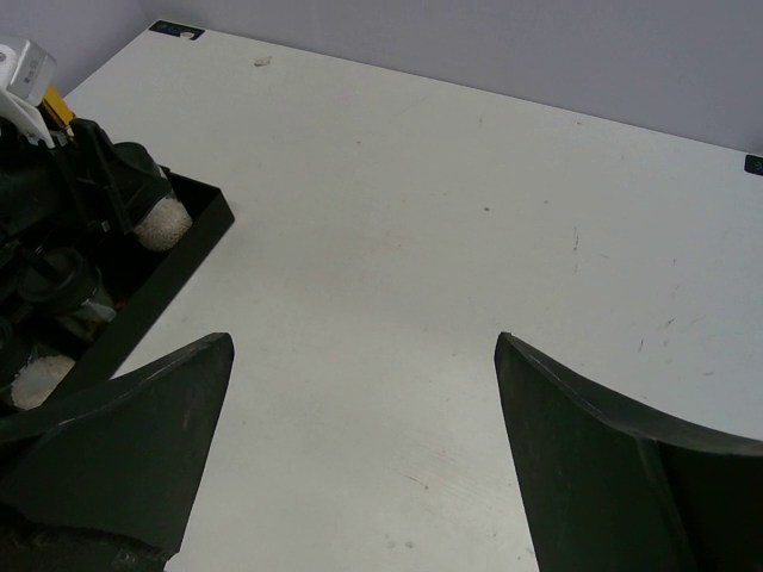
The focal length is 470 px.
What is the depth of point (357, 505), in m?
0.41
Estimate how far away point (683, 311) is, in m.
0.48
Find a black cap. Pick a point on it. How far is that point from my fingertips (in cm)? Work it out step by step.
Where the fingertips would meet: pixel (362, 345), depth ~ 14.9 cm
Black cap: pixel (62, 280), depth ~ 41.9 cm
Ahead = object depth - fingertip depth = 41.9 - 14.9 = 27.0 cm
Right of the fingertips ~ -28.4 cm
Down from the fingertips ~ -2.8 cm
Straight-line distance = sqrt(ahead**2 + right**2 + down**2) = sqrt(27.0**2 + (-28.4)**2 + (-2.8)**2) = 39.3 cm
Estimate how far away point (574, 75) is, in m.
0.62
